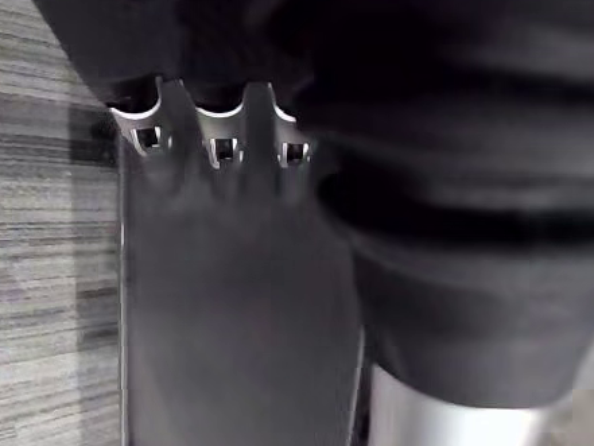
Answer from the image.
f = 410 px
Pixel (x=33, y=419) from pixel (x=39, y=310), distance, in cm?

Straight line: 18.2 centimetres.

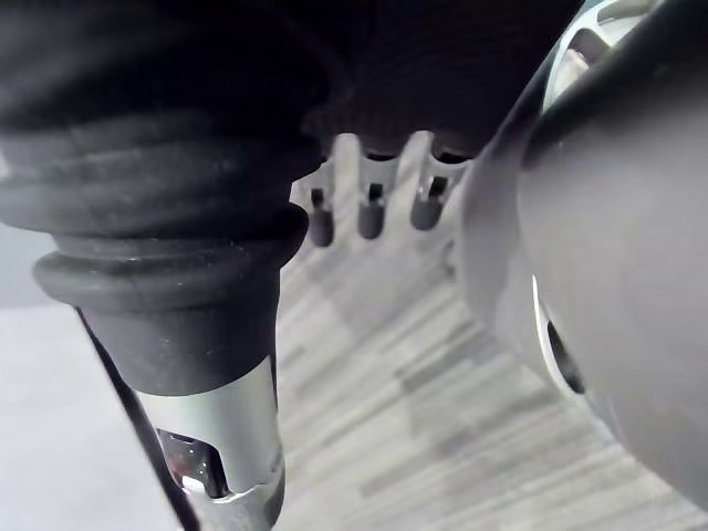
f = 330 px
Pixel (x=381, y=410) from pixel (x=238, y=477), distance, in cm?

Straight line: 63.8 centimetres.

